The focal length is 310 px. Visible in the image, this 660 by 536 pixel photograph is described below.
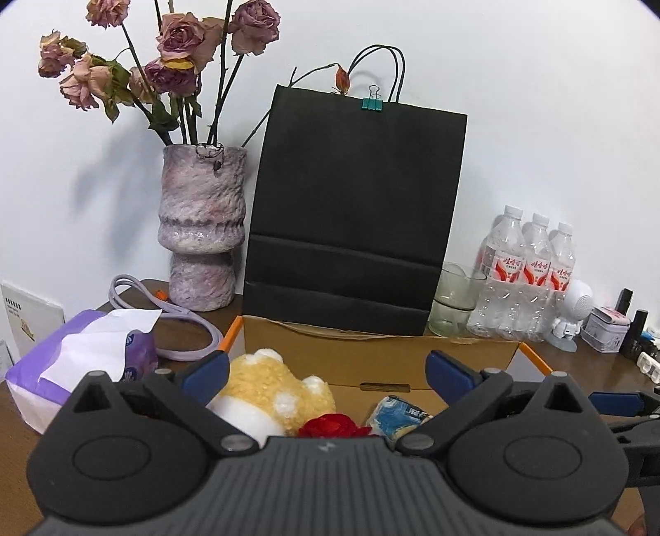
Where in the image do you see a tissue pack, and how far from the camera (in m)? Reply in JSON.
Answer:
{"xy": [78, 363], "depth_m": 0.170}

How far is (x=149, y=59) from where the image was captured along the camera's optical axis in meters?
0.40

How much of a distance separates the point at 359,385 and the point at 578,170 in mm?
561

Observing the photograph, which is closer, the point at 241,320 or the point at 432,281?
the point at 241,320

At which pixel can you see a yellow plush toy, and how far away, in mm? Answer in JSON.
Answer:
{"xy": [272, 392], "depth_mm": 191}

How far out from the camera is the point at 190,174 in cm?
35.3

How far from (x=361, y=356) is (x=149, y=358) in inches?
8.41

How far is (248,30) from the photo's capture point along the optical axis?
0.814ft

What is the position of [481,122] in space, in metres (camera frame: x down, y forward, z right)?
(-0.257, 0.418, 0.254)

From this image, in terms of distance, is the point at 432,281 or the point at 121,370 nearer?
the point at 121,370

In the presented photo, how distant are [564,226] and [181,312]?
0.65 meters

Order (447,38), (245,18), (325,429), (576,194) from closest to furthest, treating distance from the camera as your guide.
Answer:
1. (325,429)
2. (245,18)
3. (447,38)
4. (576,194)

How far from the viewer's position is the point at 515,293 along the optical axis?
0.45 m

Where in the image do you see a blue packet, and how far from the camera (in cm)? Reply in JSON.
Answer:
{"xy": [396, 414], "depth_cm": 25.8}

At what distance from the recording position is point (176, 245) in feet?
1.25

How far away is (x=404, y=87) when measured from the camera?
1.353 feet

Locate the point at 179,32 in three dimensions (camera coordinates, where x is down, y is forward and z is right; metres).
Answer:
(-0.251, 0.212, -0.152)

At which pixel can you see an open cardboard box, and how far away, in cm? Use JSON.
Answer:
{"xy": [371, 355], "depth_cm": 31.2}

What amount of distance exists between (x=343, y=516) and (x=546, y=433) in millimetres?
50

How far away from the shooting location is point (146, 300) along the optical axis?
432 mm

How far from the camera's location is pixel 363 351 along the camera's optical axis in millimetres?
311
